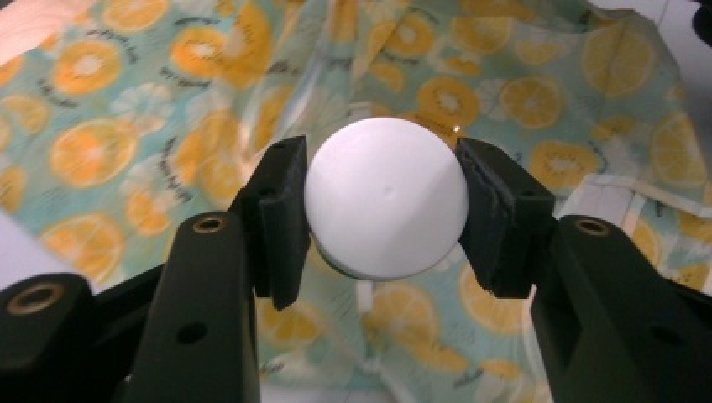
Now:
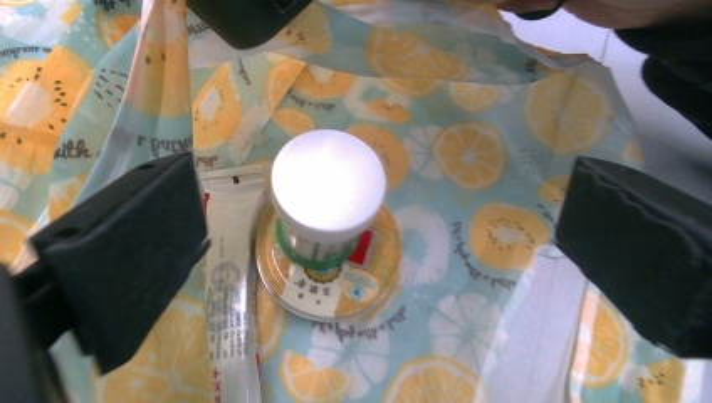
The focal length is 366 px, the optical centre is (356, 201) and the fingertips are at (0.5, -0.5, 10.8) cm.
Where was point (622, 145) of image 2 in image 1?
[666, 87]
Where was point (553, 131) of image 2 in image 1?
[605, 79]
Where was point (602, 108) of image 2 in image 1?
[648, 56]
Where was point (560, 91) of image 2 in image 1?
[611, 43]
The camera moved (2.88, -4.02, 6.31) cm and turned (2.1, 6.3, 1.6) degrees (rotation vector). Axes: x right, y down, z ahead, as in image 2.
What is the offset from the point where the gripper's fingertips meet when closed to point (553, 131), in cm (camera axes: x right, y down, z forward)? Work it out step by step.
Match in image 1: (605, 79)
Lens distortion: small
With the camera's turn undone = (605, 79) rotated by (-2.1, -6.3, -1.6) degrees = (545, 95)
Parallax in y = 95 − 131 = -36 px
Pixels from centre = 95 − 201 = -106 px
Depth = (focal length × move down − pixels from centre × move ahead) ÷ parallax = (366 × (-4.02) − (-106) × 6.31) ÷ (-36) = (-1471.32 − (-668.86)) ÷ (-36) = -802.46 ÷ (-36) = 22.3 cm
Right of the camera ≈ 12.2 cm
Down from the camera ≈ -4.3 cm
Offset = (right, down, depth) − fingertips = (12.2, -4.3, 22.3) − (0.5, -0.5, 10.8) = (11.7, -3.8, 11.5) cm
Would the fingertips close on that exact spot? no
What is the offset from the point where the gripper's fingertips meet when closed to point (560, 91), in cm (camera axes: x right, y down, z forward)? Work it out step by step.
Match in image 1: (611, 43)
Lens distortion: small
With the camera's turn undone = (611, 43) rotated by (-2.1, -6.3, -1.6) degrees = (548, 62)
Parallax in y = 62 − 91 = -29 px
Pixels from centre = 62 − 201 = -139 px
Depth = (focal length × move down − pixels from centre × move ahead) ÷ parallax = (366 × (-4.02) − (-139) × 6.31) ÷ (-29) = (-1471.32 − (-877.09)) ÷ (-29) = -594.23 ÷ (-29) = 20.5 cm
Right of the camera = (x − centre x) × depth ÷ focal length = (560 − 356) × 20.5 ÷ 366 = 11.4 cm
Down from the camera = (y − centre y) × depth ÷ focal length = (91 − 201) × 20.5 ÷ 366 = -6.2 cm
Offset = (right, down, depth) − fingertips = (11.4, -6.2, 20.5) − (0.5, -0.5, 10.8) = (10.9, -5.7, 9.7) cm
Would the fingertips close on that exact spot? no
